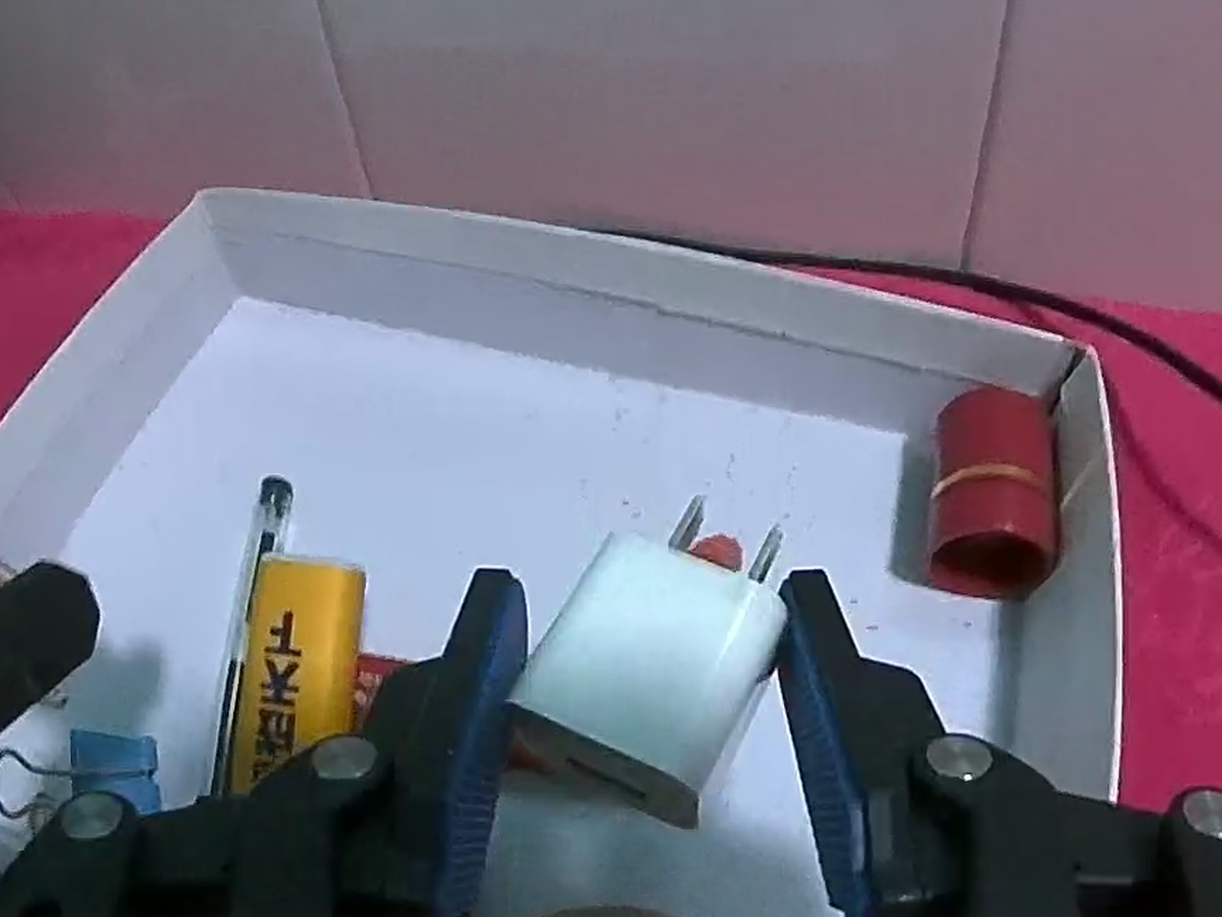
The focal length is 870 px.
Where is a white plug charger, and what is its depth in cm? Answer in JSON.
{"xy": [657, 690], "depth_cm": 9.6}
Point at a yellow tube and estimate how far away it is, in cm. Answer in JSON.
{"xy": [297, 660], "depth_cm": 15.1}
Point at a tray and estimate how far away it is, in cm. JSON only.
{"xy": [630, 262], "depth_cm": 21.2}
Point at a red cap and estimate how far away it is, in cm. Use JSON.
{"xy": [993, 506], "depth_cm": 17.1}
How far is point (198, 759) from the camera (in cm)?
16.2
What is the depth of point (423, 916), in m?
0.064
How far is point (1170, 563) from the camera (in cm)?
18.6
